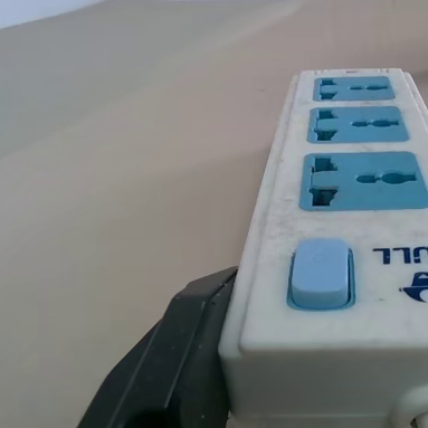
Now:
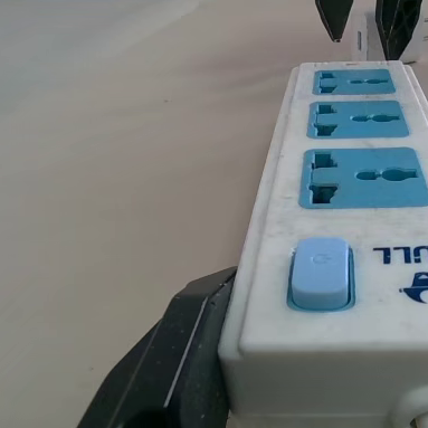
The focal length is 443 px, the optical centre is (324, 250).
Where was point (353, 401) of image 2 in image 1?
moved
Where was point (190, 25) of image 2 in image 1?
[288, 24]
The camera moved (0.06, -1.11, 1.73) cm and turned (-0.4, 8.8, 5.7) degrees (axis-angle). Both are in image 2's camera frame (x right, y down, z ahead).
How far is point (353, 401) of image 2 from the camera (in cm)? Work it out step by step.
Match in image 1: it moved, so can't triangulate
Depth by eye ≈ 8.1 cm
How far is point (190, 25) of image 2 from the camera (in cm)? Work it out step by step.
Match in image 1: (288, 24)
Lens distortion: too large to triangulate
Depth by eye ≈ 45.3 cm
